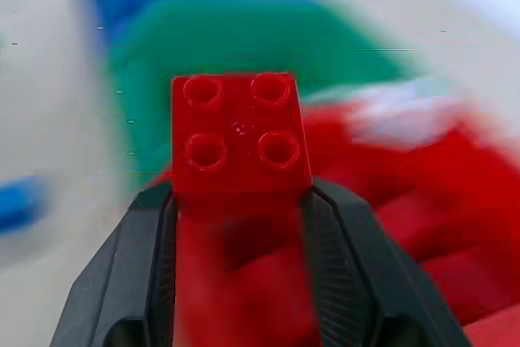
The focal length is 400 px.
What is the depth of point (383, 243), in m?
0.067
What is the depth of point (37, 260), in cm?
19.2
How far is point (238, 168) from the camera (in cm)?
8.9
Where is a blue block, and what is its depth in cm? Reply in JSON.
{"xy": [10, 206], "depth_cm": 19.8}
